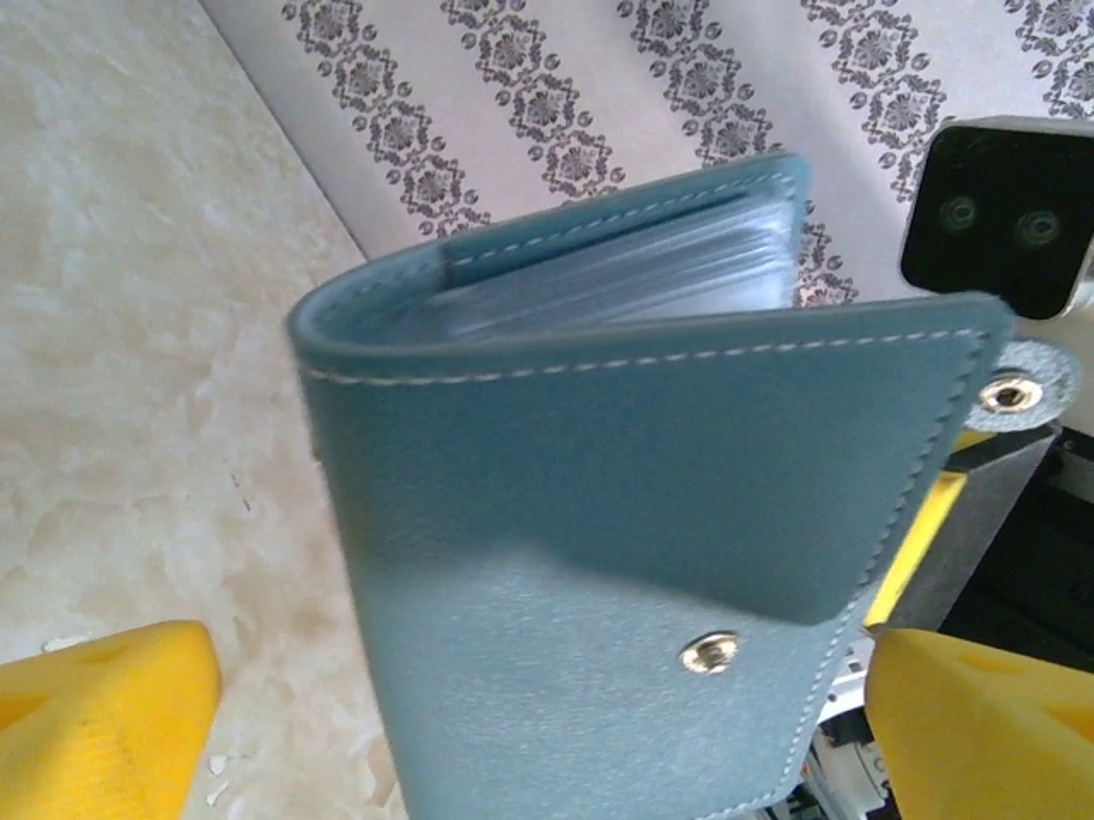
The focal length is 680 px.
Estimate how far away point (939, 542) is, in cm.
12.7
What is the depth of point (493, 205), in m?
0.666
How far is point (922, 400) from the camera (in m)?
0.065
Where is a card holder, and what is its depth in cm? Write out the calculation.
Pixel: (624, 528)
Opposite edges: (350, 583), (957, 435)
Span in the image = √((957 − 350)² + (583 − 435)²) = 625 px
True span ≈ 6.5 cm
Distance from the camera = focal length × true span ÷ span in the image = 680 × 6.5 ÷ 625 = 7.1 cm
